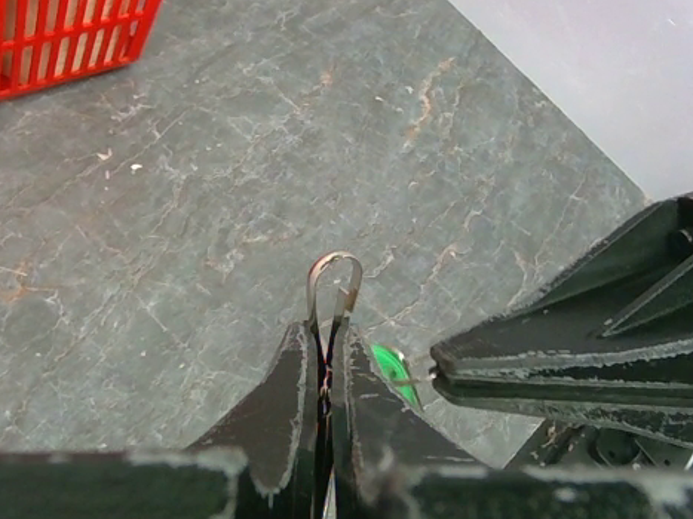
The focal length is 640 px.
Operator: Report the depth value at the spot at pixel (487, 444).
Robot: About 48.3 centimeters.
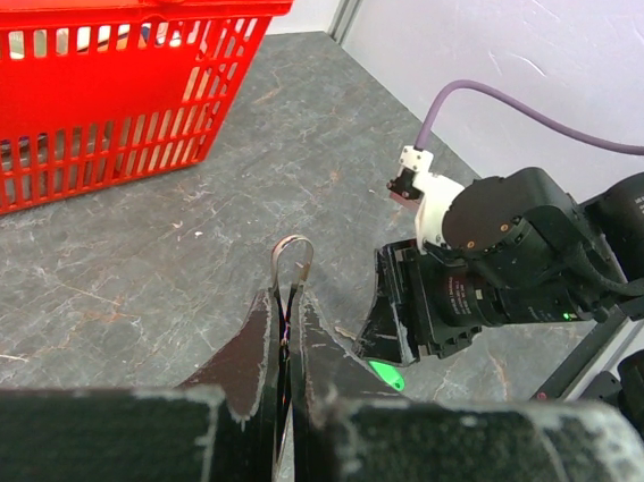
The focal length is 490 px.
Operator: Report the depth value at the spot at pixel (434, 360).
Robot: About 54.7 centimeters.
